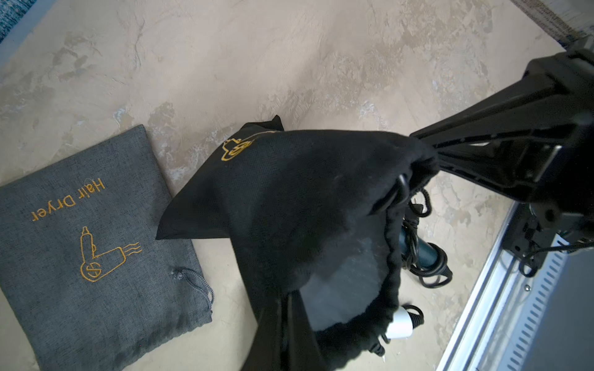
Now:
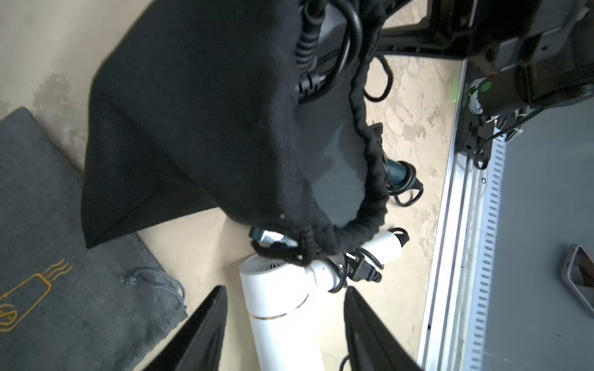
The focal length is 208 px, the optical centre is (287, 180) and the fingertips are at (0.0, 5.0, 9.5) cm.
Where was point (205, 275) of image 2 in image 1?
[231, 289]
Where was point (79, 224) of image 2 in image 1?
[156, 221]
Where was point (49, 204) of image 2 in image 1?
[140, 200]
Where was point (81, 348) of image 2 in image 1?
[132, 313]
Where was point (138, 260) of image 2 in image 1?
[187, 262]
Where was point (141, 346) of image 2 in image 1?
[172, 329]
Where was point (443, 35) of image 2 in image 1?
[506, 175]
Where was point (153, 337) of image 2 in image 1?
[183, 326]
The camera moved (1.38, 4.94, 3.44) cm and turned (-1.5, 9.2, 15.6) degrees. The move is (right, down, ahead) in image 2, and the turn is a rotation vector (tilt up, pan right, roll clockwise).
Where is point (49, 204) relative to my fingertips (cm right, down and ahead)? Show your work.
Same point in image 1: (140, 200)
Lens distortion: small
With the camera's turn undone = (140, 200) rotated by (1.5, -9.2, -15.6) degrees = (97, 246)
Disparity in x = 97 − 49 = 48 px
Pixels from centre = 97 − 287 = -190 px
Depth = (focal length × move right − pixels from centre × move ahead) / disparity = (208 × 1.38 − (-190) × 3.44) / 48 = (287.04 − (-653.6)) / 48 = 940.64 / 48 = 19.6 cm
Right of the camera = (x − centre x) × depth / focal length = (49 − 287) × 19.6 / 208 = -22.4 cm
Down from the camera = (y − centre y) × depth / focal length = (204 − 180) × 19.6 / 208 = 2.3 cm
From the fingertips = (right, down, depth) − fingertips = (-22.4, 2.3, 19.6) − (0.0, 5.0, 9.5) = (-22.4, -2.7, 10.1) cm
Between the fingers? no
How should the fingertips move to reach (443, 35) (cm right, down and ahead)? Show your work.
Same point in image 1: (506, 175)
Lens distortion: small, but non-square pixels can throw off triangulation
Depth ≈ 13.7 cm
Right of the camera ≈ 10.3 cm
Down from the camera ≈ -9.0 cm
From the fingertips = (right, down, depth) − fingertips = (10.3, -9.0, 13.7) − (0.0, 5.0, 9.5) = (10.3, -14.0, 4.2) cm
Between the fingers? no
